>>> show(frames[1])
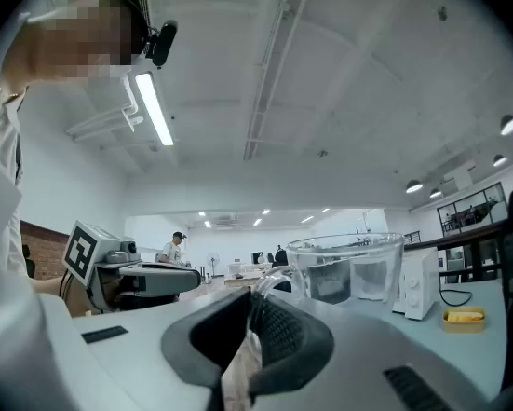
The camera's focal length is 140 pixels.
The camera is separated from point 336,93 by 199 centimetres.
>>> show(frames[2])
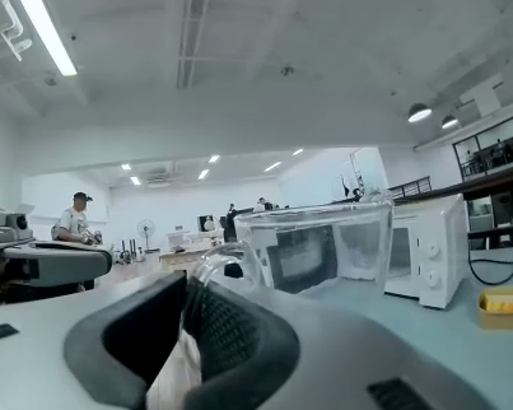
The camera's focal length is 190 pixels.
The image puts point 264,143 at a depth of 338 centimetres.
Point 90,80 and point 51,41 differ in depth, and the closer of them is point 51,41.
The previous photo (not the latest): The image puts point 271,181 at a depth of 337 centimetres.
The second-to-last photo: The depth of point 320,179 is 367 centimetres.
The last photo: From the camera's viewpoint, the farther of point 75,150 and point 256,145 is point 256,145.
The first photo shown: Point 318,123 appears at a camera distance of 264 centimetres.
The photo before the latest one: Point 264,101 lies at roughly 208 centimetres from the camera.
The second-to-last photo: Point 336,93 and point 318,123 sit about 72 centimetres from each other.
